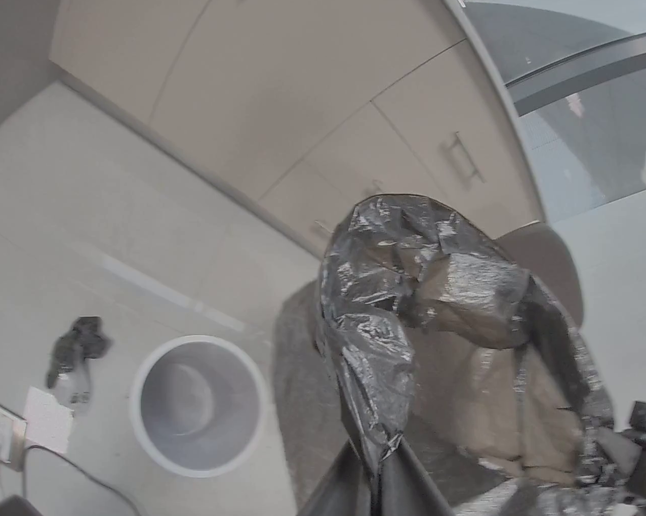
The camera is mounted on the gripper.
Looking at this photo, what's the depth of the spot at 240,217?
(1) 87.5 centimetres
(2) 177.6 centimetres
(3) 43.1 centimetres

1

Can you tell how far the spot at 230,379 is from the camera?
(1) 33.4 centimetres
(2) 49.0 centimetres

2

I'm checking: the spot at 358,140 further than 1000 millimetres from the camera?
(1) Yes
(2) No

2

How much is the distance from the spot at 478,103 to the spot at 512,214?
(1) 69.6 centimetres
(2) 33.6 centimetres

2

